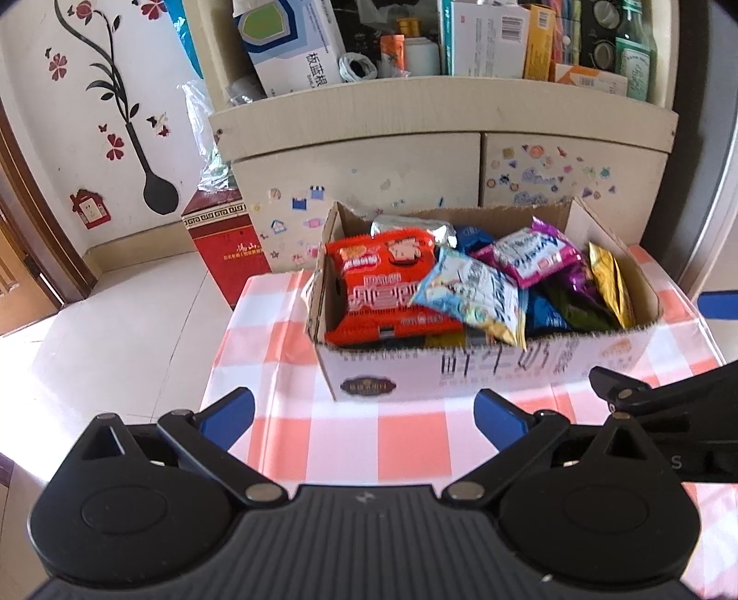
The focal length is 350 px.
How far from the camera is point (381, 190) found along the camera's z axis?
34.9 centimetres

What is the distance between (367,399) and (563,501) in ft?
0.738

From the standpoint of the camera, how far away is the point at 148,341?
762 mm

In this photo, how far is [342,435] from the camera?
0.853ft

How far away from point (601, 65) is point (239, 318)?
54.9 centimetres

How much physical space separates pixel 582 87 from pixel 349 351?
0.346m

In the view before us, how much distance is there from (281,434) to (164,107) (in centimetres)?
85.3

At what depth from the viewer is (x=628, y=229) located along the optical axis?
1.173ft

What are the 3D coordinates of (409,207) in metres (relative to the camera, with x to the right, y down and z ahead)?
(0.048, -0.111, 0.363)

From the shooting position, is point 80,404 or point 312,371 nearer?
point 312,371

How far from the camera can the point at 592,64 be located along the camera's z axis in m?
0.274

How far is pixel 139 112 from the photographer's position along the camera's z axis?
65.0cm

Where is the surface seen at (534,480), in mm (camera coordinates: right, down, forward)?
(35, 35, 59)

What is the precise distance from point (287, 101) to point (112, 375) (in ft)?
2.644

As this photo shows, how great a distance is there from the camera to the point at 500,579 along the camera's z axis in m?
0.037

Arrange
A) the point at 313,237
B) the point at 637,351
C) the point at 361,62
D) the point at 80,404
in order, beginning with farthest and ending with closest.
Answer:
the point at 80,404 > the point at 313,237 > the point at 361,62 > the point at 637,351

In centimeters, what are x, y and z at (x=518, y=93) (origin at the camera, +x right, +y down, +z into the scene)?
(14.7, -20.8, 25.8)

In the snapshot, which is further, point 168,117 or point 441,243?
point 168,117

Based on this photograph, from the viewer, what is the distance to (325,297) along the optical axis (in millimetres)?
258

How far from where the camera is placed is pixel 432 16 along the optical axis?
274 mm

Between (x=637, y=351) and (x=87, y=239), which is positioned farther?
(x=87, y=239)

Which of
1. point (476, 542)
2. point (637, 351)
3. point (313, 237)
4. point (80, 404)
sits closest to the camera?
point (476, 542)

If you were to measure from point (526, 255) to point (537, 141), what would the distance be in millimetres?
142
